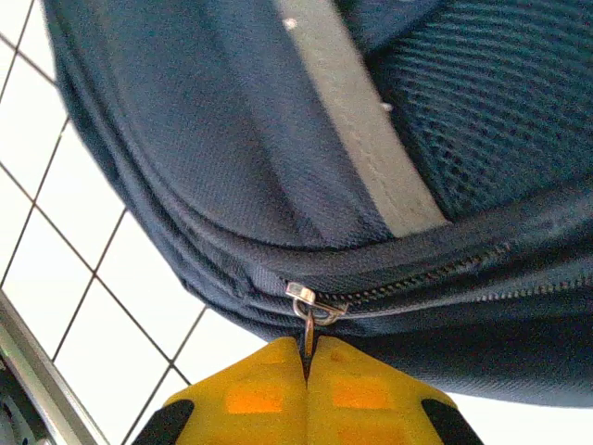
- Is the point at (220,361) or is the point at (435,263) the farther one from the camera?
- The point at (220,361)
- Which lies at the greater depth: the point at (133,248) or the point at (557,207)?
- The point at (133,248)
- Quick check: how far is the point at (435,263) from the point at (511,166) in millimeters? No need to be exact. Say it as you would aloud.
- Twenty-three millimetres
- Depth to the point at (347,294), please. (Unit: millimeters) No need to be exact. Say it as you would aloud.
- Eighty-four millimetres
